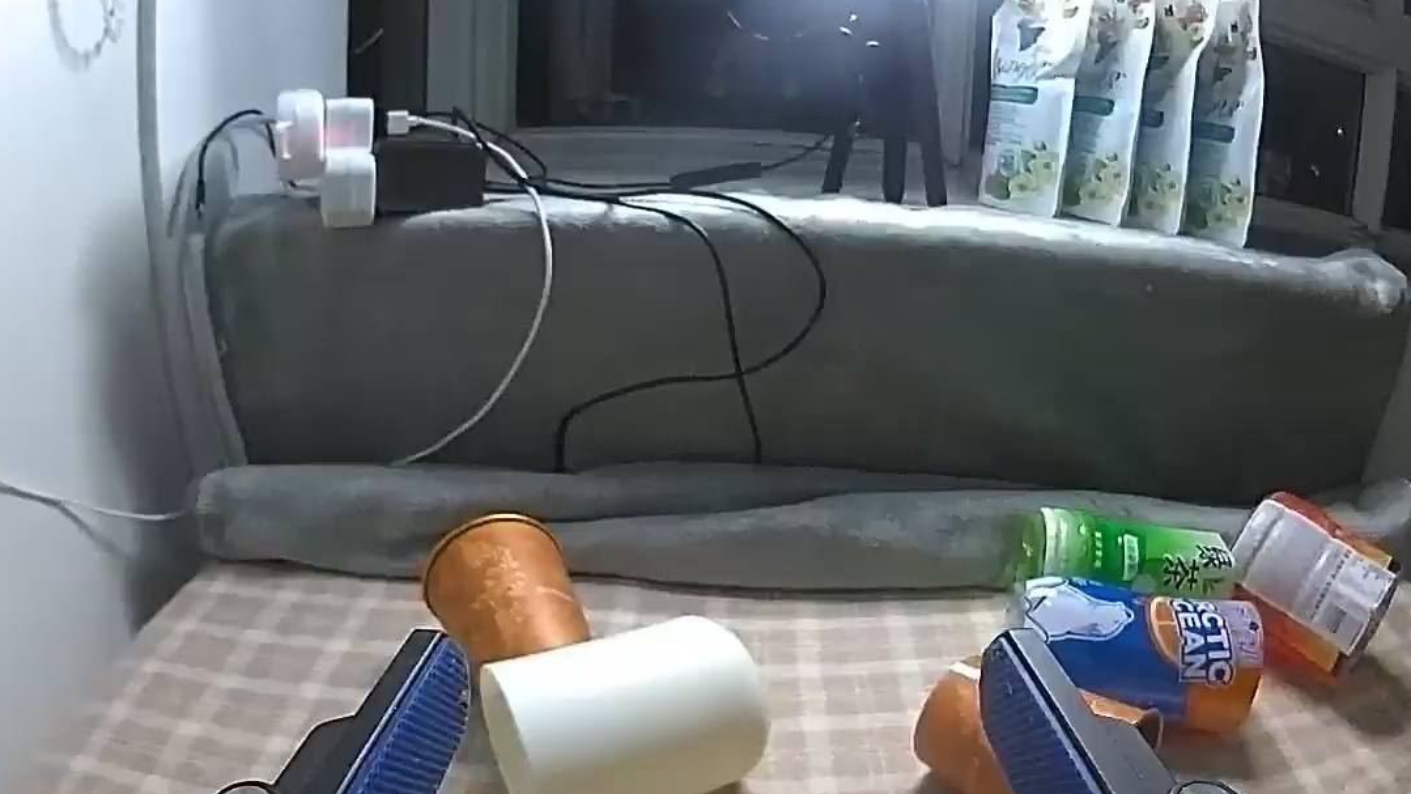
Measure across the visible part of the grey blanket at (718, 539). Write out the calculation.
Physical size ≈ 6.9 cm
Opposite edges: (717, 586), (721, 465)
Size in pixels = √((721 − 717)² + (586 − 465)²) = 121 px
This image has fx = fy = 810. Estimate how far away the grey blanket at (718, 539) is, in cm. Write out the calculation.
Distance from the camera = focal length × physical size / size in pixels = 810 × 6.9 / 121 = 46.2 cm
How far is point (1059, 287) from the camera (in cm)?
43.5
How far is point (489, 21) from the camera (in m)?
1.036
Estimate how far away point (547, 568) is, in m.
0.357
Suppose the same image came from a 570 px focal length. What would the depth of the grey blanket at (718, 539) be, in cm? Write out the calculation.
Distance from the camera = focal length × physical size / size in pixels = 570 × 6.9 / 121 = 32.5 cm
